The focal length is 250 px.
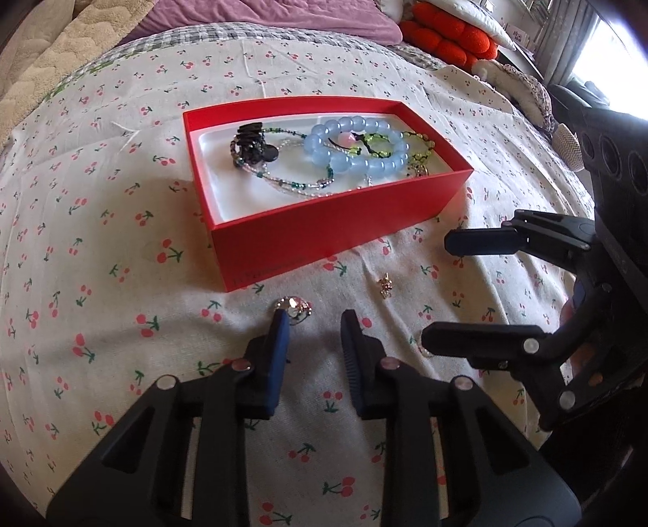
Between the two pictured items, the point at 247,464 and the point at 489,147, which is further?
the point at 489,147

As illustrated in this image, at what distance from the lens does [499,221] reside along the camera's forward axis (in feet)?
0.694

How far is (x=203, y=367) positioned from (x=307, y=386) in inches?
2.02

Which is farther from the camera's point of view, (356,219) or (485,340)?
(356,219)

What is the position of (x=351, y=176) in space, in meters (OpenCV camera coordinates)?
(0.022, -0.045, 0.136)

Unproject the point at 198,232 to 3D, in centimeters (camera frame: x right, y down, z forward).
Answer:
(-6.6, -1.3, 13.2)

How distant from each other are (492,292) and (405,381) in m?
0.129

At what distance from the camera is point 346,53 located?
0.326 metres

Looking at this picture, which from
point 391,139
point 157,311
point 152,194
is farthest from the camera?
point 391,139

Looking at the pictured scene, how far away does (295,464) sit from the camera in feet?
0.276

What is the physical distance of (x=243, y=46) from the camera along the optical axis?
10.03 inches

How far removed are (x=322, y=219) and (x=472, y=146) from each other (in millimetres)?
351

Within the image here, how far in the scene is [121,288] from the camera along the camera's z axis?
103 mm

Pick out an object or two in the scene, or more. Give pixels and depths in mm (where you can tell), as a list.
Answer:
- silver ring (292, 307)
- cherry-print bedsheet (101, 211): 121 mm

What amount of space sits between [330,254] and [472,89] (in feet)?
1.864

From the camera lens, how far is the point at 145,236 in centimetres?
12.0

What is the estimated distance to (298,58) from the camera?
0.292 m

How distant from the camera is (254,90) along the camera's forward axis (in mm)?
224
